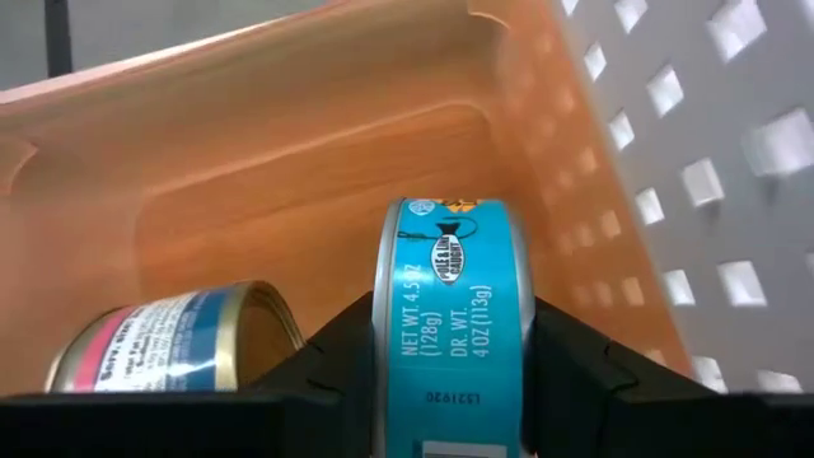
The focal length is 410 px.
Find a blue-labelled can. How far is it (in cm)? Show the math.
Pixel: (445, 305)
Edges: (374, 328), (528, 328)
Size in pixels = 528 - 374 = 154 px
Actual size ≈ 3.2 cm
Depth = focal length × actual size / size in pixels = 410 × 3.2 / 154 = 8.5 cm
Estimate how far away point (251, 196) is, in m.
0.181
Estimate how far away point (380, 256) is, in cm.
9.3
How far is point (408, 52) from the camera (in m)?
0.161
